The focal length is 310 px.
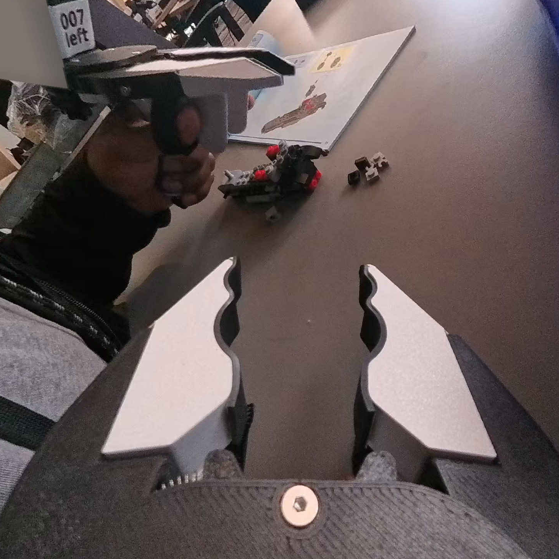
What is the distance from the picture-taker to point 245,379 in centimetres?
20.2

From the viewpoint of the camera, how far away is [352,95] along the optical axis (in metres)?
0.27

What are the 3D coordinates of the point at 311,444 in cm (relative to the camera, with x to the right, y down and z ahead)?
(1.7, 8.3, 15.2)

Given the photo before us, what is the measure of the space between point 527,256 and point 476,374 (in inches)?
3.32

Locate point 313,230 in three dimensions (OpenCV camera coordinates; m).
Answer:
(0.026, -0.035, 0.225)

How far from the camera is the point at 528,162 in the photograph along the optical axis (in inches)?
5.76

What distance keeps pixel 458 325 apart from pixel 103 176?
0.30 metres

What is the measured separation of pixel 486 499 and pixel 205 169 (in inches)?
11.64

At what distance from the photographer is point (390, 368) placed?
78 mm

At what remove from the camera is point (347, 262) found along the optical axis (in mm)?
191

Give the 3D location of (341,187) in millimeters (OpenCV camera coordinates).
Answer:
(46, -67, 227)

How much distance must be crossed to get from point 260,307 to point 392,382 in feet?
0.51

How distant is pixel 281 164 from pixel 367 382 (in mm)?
194

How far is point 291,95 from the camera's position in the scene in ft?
1.14

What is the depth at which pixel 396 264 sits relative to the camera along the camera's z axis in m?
0.17

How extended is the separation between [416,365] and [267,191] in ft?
0.71

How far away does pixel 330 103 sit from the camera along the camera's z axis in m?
0.29

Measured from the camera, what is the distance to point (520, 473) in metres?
0.06
